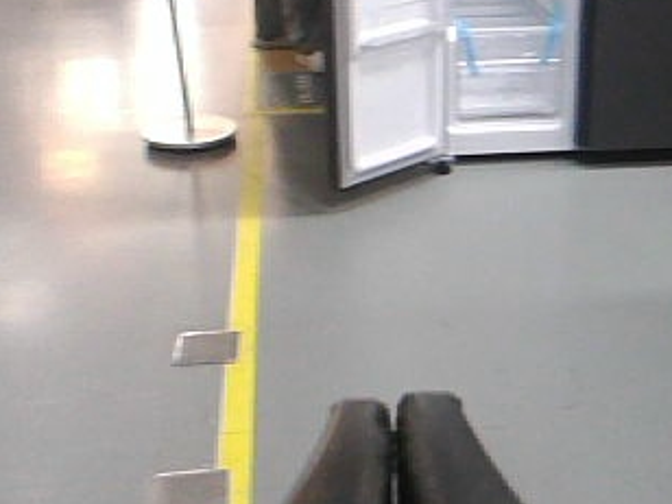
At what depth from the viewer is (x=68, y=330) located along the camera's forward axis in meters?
2.126

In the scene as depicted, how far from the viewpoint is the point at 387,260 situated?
7.719 feet

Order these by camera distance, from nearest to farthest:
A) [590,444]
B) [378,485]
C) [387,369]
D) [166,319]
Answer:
[378,485]
[590,444]
[387,369]
[166,319]

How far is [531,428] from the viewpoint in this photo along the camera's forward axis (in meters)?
1.753

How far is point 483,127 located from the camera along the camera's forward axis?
288.5cm

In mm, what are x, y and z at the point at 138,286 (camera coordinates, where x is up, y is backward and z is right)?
(-72, -2277, -410)

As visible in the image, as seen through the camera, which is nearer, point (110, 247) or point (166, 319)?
point (166, 319)

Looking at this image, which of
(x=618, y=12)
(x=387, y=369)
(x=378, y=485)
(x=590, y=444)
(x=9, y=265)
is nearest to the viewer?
(x=378, y=485)

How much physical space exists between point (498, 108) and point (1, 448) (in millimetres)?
1640

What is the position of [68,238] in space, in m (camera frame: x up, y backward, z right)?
(0.031, -2.527, -0.614)

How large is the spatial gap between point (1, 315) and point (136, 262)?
1.039 feet

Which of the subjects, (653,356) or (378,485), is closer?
(378,485)

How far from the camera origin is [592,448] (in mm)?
1702

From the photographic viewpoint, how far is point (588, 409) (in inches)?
70.83

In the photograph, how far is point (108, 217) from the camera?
2646mm

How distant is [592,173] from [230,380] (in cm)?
129.5

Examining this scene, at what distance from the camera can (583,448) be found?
5.586ft

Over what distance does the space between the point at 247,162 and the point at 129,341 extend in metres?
0.993

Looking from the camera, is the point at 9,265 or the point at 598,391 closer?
the point at 598,391

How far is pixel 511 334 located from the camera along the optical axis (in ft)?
6.677

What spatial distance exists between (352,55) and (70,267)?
78.4cm

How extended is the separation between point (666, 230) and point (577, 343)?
0.598 metres

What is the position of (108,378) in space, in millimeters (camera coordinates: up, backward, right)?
(-223, -1952, -402)
